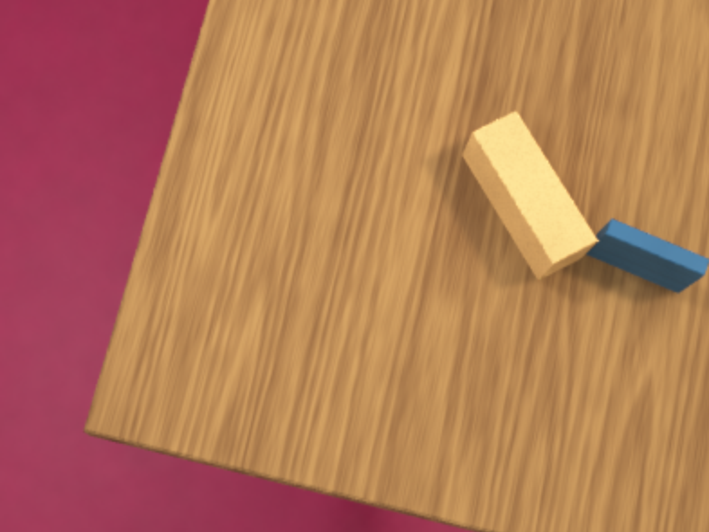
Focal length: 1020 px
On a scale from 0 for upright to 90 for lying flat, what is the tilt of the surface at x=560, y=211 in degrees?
90
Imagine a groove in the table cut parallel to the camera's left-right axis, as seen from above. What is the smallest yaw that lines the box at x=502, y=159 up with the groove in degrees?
61
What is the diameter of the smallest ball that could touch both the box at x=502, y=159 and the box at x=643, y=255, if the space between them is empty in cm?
0.5
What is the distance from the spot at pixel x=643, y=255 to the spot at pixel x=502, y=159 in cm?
12.3
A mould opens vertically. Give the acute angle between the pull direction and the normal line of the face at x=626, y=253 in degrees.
89
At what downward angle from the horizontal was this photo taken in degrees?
73
